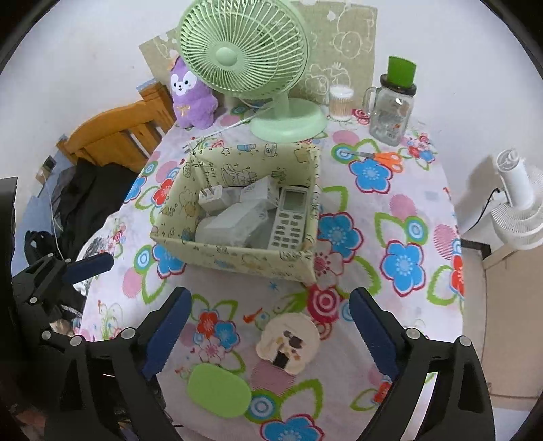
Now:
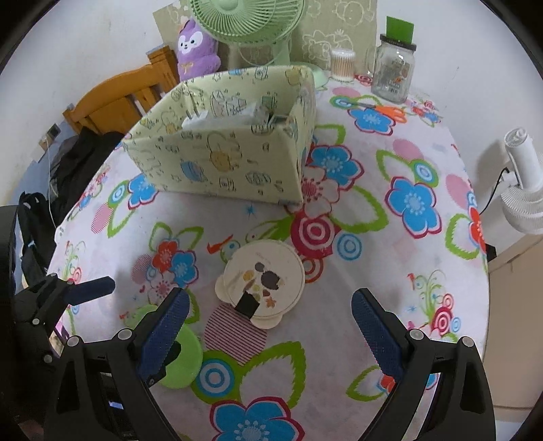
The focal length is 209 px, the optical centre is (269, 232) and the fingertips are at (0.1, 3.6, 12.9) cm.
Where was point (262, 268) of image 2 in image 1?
[289, 334]
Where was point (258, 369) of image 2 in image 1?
[291, 398]
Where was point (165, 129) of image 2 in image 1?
[184, 210]
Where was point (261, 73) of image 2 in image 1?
[270, 151]
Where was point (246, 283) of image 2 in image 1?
[279, 345]
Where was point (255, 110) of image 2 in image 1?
[268, 190]
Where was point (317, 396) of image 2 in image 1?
[331, 410]
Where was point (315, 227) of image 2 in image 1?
[325, 298]
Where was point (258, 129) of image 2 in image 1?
[286, 257]
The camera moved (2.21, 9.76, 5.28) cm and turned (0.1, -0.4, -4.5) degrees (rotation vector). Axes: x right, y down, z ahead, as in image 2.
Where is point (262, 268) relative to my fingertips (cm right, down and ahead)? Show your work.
In image 1: (289, 334)
Lens distortion: too large to triangulate
Estimated depth ≈ 18.5 cm
Right of the camera = (x - centre x) * depth / focal length = (262 - 269) * 18.5 / 209 = -0.6 cm
Down from the camera = (y - centre y) * depth / focal length = (268 - 232) * 18.5 / 209 = 3.2 cm
Offset = (right, down, depth) - fingertips = (-0.6, 3.2, 18.5) - (0.1, 3.6, 12.9) = (-0.7, -0.4, 5.6) cm
Between the fingers? no
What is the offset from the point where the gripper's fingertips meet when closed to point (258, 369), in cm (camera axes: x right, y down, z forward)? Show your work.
In image 1: (291, 398)
Lens distortion: too large to triangulate
Estimated depth ≈ 15.2 cm
Right of the camera ≈ -1.0 cm
Down from the camera ≈ 11.9 cm
Offset = (right, down, depth) - fingertips = (-1.0, 11.9, 15.2) - (0.1, 3.6, 12.9) = (-1.1, 8.3, 2.3) cm
Between the fingers? no
